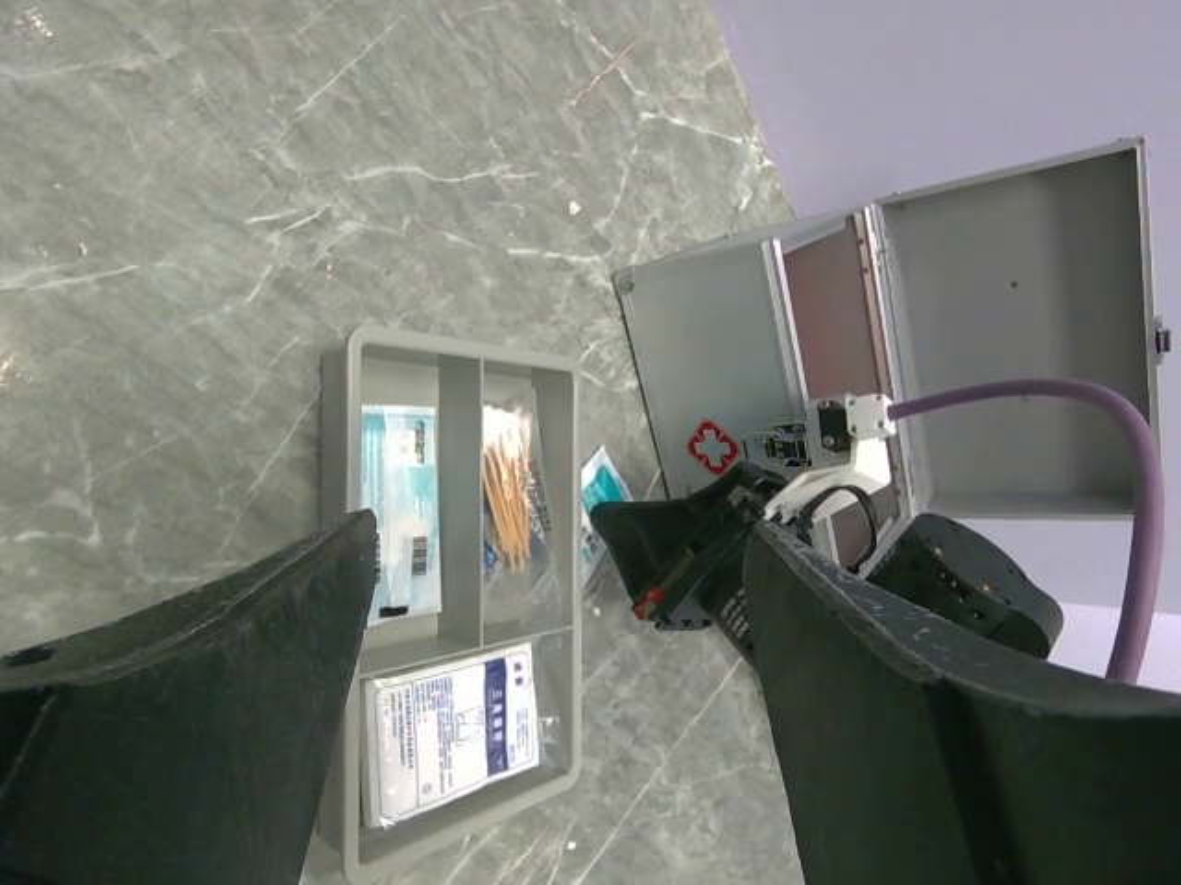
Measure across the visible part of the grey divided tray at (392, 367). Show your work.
Real span ≈ 23.3 cm
Edge pixels: (448, 842), (453, 341)
Span in the image = √((453 − 448)² + (842 − 341)²) = 501 px
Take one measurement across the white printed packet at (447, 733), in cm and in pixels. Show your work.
Real span ≈ 6.4 cm
Edge pixels: (433, 668), (461, 794)
Span in the image = √((461 − 433)² + (794 − 668)²) = 129 px
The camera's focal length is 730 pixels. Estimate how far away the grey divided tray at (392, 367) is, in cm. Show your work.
Depth = focal length × real span / span in the image = 730 × 23.3 / 501 = 34.0 cm
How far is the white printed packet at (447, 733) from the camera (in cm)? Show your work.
Depth = focal length × real span / span in the image = 730 × 6.4 / 129 = 36.2 cm
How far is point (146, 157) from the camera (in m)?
0.273
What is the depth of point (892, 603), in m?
0.098
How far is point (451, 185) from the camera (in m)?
0.383
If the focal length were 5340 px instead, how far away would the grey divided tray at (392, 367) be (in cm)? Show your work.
Depth = focal length × real span / span in the image = 5340 × 23.3 / 501 = 248.3 cm
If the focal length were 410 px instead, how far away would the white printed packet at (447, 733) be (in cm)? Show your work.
Depth = focal length × real span / span in the image = 410 × 6.4 / 129 = 20.3 cm
